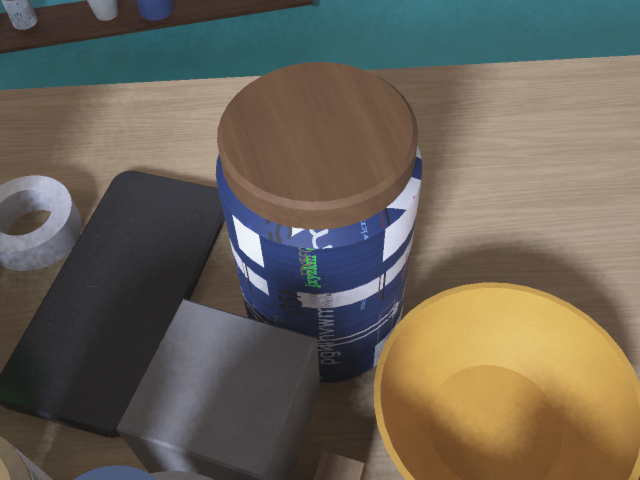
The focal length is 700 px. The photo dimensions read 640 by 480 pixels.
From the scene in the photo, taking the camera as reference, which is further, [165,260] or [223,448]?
[165,260]

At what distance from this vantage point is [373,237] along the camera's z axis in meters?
0.247

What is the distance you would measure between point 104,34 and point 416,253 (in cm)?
169.4

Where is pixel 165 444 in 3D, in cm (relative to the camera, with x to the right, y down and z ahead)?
(-5.9, 7.8, 26.7)

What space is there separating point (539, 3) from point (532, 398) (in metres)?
1.796

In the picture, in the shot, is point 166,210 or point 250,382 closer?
point 250,382

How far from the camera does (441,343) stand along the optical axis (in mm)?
340

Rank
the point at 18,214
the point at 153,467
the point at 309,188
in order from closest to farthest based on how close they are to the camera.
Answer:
the point at 309,188 → the point at 153,467 → the point at 18,214

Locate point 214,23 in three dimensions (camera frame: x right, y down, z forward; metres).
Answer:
(-0.286, -0.586, 1.889)

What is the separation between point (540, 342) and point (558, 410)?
0.033 metres

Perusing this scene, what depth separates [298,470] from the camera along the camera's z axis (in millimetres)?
321

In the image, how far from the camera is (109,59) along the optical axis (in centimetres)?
181.6

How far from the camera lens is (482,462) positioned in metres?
0.317

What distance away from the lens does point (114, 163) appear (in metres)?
0.432

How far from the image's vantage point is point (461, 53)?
1.794 meters

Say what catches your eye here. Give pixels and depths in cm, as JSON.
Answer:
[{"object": "bowl", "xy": [506, 390], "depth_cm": 33.7}, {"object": "jar", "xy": [322, 206], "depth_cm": 23.0}]

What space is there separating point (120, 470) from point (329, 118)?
145mm

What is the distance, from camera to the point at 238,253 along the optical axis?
0.278 metres
